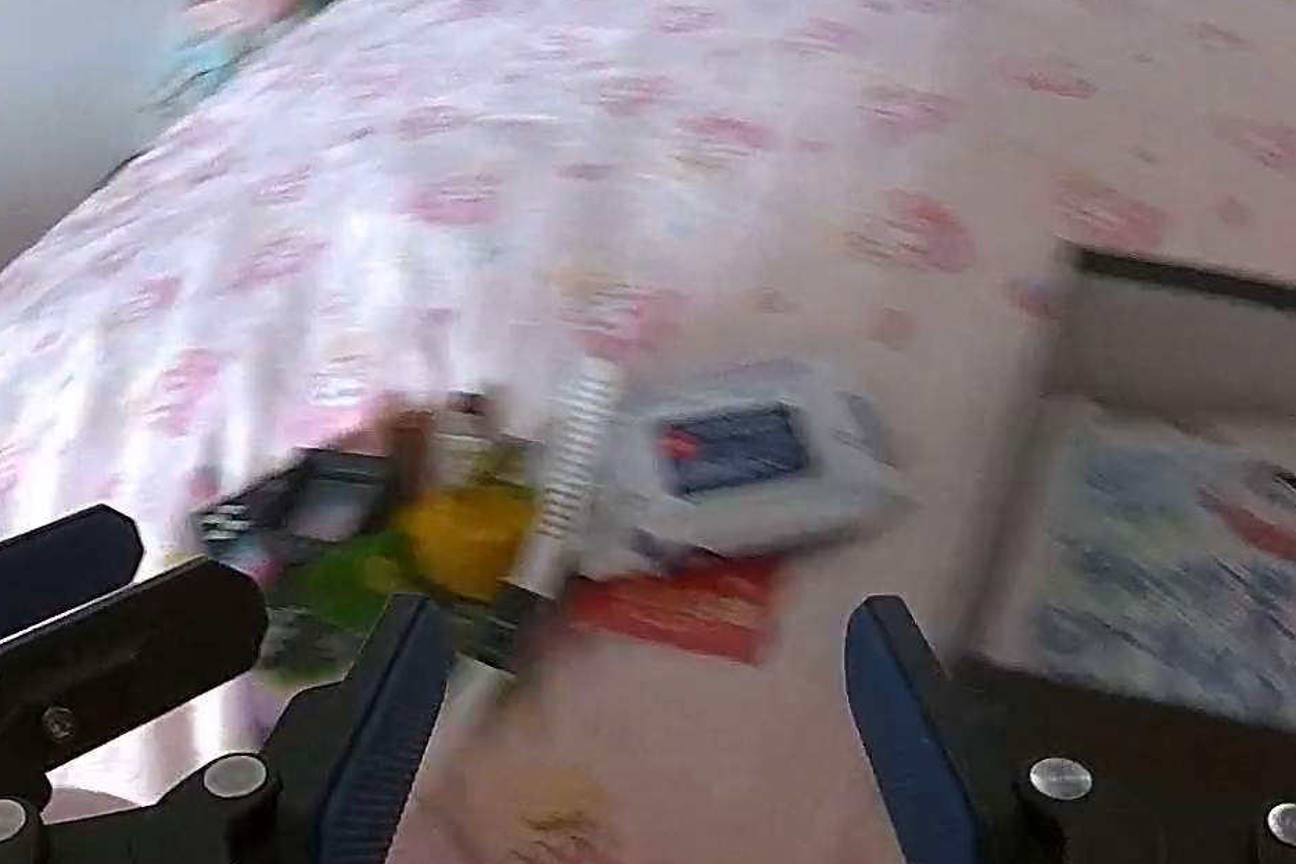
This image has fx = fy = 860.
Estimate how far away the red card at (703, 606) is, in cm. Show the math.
Real size ≈ 9.3 cm
Edges: (576, 590), (774, 615)
Apparent size = √((774 - 576)² + (615 - 590)²) = 200 px
Distance = focal length × real size / apparent size = 860 × 9.3 / 200 = 40.0 cm
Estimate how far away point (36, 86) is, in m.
1.673
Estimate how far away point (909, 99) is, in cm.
64.5
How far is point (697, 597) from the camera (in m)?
0.381
